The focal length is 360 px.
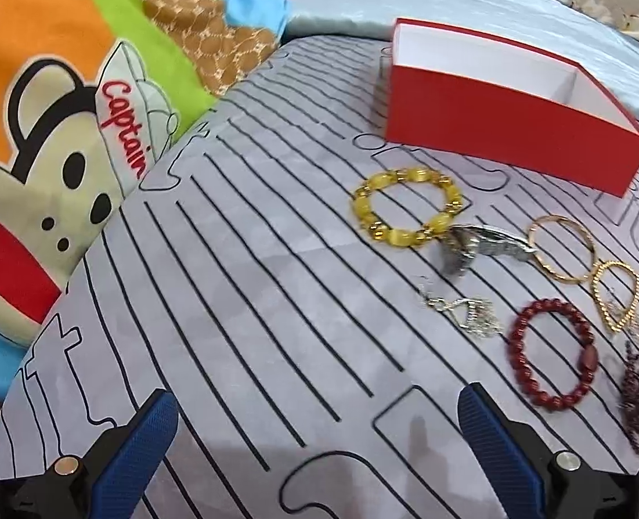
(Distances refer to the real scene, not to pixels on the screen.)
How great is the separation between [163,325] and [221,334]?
3.3cm

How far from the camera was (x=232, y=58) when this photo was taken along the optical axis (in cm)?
41.6

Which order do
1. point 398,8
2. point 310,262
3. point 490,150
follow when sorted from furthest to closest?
point 398,8 → point 490,150 → point 310,262

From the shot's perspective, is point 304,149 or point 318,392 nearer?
point 318,392

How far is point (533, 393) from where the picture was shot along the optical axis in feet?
0.460

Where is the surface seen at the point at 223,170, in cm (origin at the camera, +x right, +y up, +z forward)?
(-6.8, 6.4, 24.4)

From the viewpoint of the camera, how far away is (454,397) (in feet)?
0.478

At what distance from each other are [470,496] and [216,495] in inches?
4.20

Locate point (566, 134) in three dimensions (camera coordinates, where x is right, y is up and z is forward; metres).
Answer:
(0.186, 0.098, 0.211)

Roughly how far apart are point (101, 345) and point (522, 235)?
260mm

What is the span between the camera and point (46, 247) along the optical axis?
0.585 ft

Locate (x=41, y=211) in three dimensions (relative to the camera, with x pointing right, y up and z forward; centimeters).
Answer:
(-16.9, 3.3, 16.9)

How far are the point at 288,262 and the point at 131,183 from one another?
6.16 inches

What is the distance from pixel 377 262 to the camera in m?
0.195

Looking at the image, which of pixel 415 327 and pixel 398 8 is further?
pixel 398 8

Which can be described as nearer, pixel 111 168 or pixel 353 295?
pixel 353 295

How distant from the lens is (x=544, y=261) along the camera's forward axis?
19.3 centimetres

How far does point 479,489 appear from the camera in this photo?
117 millimetres

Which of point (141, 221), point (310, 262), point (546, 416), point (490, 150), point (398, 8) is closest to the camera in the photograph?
point (546, 416)

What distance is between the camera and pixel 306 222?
0.213m

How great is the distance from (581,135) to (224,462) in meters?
0.310

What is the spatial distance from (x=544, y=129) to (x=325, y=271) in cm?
19.5

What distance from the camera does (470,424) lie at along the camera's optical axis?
9.9cm
